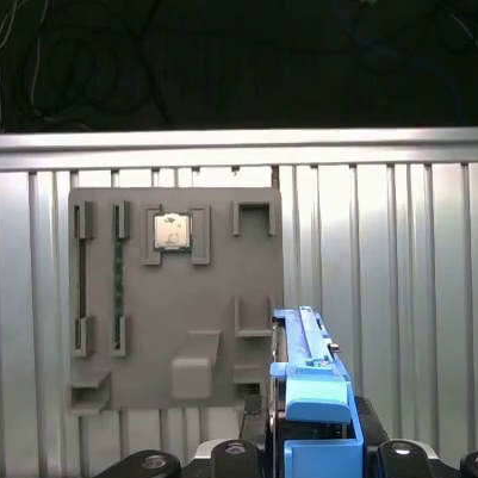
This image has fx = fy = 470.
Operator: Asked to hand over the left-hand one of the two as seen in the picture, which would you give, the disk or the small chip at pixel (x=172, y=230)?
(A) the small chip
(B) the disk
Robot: A
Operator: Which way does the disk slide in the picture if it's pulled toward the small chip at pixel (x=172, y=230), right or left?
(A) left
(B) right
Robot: A
